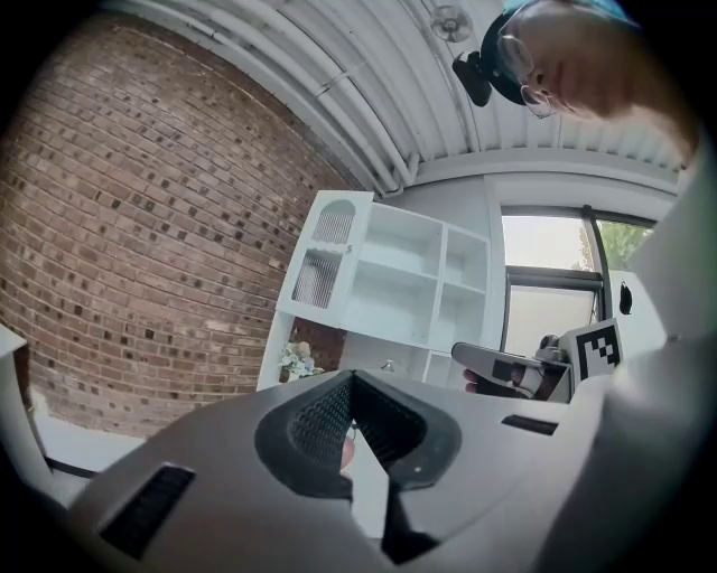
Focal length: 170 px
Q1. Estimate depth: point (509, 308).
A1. 1.003 m

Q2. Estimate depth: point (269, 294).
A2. 0.911 m

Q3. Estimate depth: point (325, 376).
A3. 0.096 m

